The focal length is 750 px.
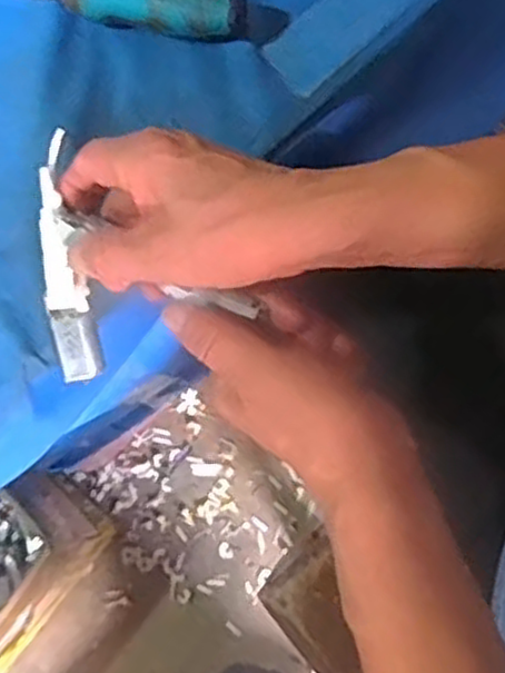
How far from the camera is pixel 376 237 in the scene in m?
0.320

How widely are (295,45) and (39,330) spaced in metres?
0.206

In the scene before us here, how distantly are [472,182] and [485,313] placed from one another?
6.95 inches

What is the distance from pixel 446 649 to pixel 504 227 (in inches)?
6.67

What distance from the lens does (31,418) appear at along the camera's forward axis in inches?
16.69

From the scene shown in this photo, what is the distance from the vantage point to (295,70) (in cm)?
41.1

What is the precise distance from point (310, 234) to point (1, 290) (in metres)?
0.180

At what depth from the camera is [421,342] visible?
1.562 ft

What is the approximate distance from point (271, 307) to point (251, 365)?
0.034 meters

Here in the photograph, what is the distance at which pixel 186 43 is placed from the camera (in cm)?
42.1

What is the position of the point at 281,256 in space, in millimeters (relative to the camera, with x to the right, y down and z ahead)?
(13, -34, 320)

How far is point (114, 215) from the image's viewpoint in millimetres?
378

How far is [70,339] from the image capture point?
392 mm

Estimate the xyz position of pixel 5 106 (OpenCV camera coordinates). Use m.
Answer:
(-0.140, -0.132, 0.434)

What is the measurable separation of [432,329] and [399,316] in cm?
2.2

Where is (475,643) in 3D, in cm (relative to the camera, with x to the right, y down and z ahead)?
(9.0, 11.9, 31.7)

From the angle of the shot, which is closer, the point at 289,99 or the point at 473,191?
the point at 473,191

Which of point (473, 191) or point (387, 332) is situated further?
point (387, 332)

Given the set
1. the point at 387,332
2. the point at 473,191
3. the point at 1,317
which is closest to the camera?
the point at 473,191

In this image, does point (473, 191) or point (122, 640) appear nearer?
point (473, 191)

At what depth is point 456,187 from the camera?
0.307 m

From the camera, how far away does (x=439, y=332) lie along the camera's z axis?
47.4 cm

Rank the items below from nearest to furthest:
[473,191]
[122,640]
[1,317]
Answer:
1. [473,191]
2. [1,317]
3. [122,640]
